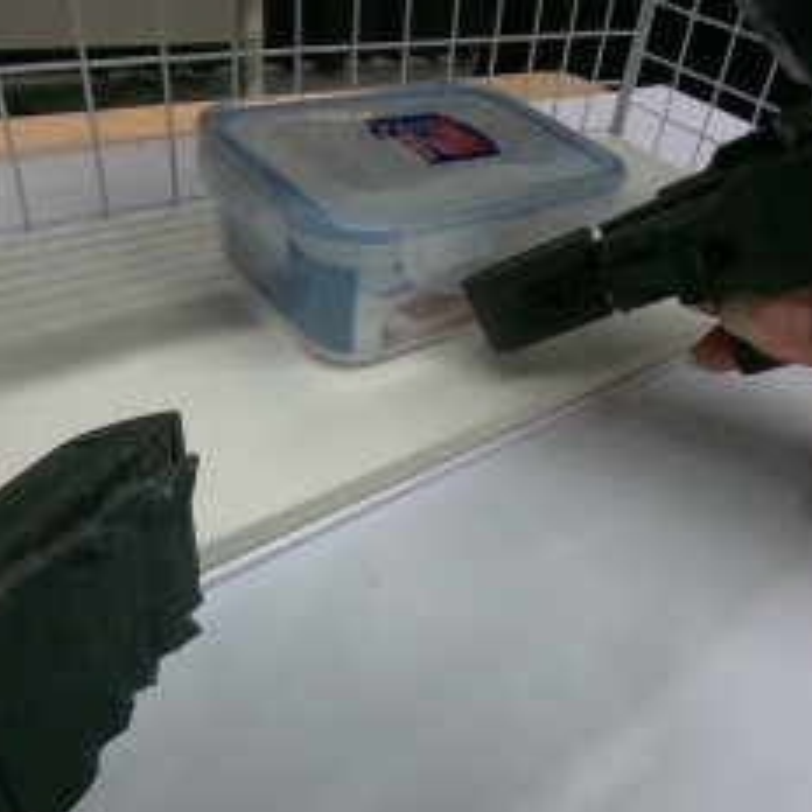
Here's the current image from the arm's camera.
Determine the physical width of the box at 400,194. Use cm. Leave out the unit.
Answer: 13
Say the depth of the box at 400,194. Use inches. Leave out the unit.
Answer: 9
